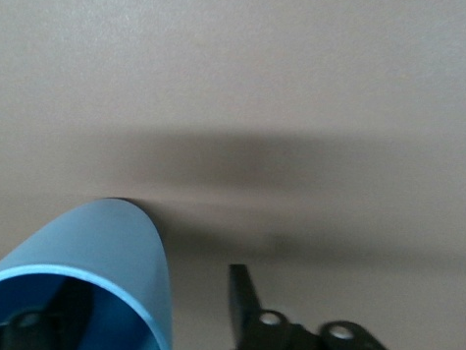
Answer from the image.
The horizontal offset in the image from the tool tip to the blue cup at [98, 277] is 1.6 centimetres to the left.
